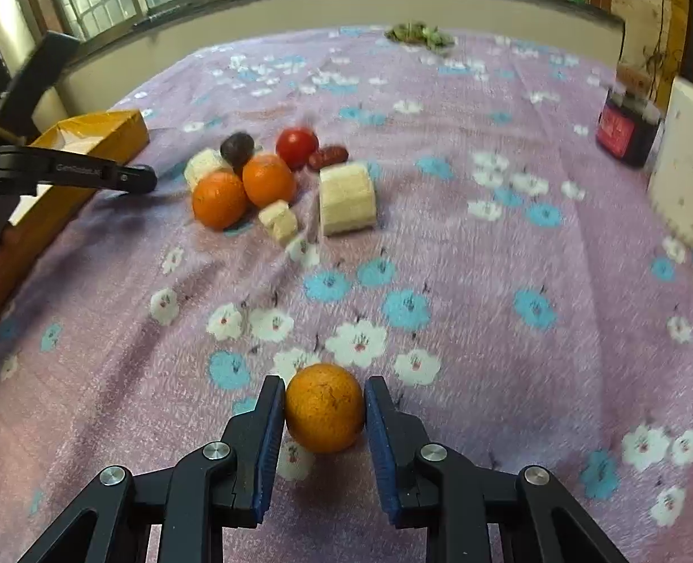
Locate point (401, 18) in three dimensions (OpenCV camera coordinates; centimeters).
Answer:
(21.1, -92.2, 95.4)

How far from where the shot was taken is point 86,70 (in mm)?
1203

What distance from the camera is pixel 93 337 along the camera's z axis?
162 millimetres

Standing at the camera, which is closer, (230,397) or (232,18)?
(230,397)

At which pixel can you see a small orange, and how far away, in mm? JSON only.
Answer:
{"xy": [324, 408], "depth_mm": 98}

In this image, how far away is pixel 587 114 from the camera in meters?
0.281

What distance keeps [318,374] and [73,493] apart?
0.461ft

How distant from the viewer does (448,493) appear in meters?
0.062

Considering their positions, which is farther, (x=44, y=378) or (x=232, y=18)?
(x=232, y=18)

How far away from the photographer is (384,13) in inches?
37.46

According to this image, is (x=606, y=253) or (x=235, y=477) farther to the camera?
(x=606, y=253)

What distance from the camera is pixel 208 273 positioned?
0.178m

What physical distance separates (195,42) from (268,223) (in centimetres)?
149.5

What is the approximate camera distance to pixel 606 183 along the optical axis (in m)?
0.206

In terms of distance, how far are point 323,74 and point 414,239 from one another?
0.301 m

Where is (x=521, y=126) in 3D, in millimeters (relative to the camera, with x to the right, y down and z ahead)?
(157, -138, 259)

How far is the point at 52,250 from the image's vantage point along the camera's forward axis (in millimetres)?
223

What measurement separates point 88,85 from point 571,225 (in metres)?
2.155
